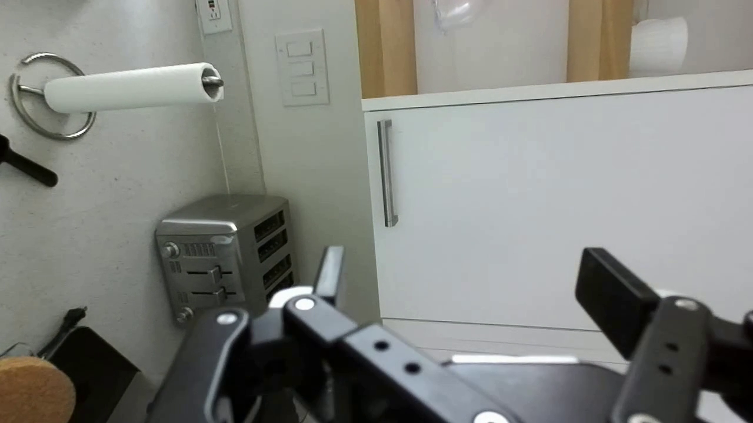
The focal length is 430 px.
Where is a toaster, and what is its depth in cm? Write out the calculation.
Pixel: (212, 259)
Edges: (162, 269), (293, 241)
Size in the image = sqrt((293 - 162)**2 + (269 - 241)**2) = 134 px
True size ~ 28.8 cm
Distance = focal length * true size / size in the image = 430 * 28.8 / 134 = 92.4 cm
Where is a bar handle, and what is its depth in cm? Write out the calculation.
Pixel: (386, 173)
Edges: (384, 119), (391, 226)
Size in the image = sqrt((391 - 384)**2 + (226 - 119)**2) = 107 px
True size ~ 17.1 cm
Distance = focal length * true size / size in the image = 430 * 17.1 / 107 = 68.7 cm
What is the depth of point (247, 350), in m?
0.106
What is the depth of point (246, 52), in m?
0.988
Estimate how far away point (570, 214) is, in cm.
64.9
